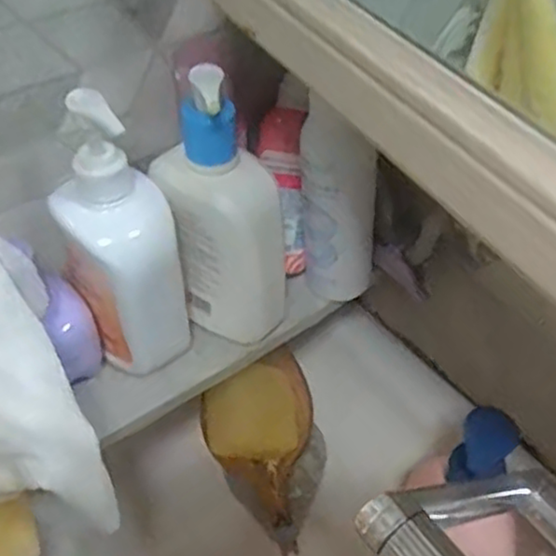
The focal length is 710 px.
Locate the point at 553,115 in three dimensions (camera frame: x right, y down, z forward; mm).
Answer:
(205, -121, 513)

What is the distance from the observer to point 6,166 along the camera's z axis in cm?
43.4

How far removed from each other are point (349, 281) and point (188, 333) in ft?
0.387

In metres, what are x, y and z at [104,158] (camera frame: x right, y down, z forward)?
(-0.095, -0.066, 0.398)

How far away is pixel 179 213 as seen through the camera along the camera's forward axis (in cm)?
43.1

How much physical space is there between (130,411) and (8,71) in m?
0.215

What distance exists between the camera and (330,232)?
1.531 feet

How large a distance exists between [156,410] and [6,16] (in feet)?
0.817

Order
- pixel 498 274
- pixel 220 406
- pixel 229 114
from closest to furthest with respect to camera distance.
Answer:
pixel 229 114 < pixel 498 274 < pixel 220 406

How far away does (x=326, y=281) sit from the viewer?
50.4 cm

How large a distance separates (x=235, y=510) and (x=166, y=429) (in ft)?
0.289

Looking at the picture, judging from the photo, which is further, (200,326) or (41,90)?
(200,326)

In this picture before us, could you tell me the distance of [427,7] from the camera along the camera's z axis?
1.651 ft

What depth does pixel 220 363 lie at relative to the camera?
1.600 feet

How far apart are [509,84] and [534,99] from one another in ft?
0.085

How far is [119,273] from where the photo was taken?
43.0 cm

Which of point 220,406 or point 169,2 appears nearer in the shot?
point 169,2

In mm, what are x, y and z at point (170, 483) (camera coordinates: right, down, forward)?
(-86, 166, 589)

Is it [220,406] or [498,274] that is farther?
[220,406]

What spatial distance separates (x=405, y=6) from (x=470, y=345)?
0.260 meters

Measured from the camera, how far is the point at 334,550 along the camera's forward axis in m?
0.621

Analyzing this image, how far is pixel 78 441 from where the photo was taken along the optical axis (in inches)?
14.29

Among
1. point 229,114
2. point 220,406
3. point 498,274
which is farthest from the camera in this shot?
point 220,406
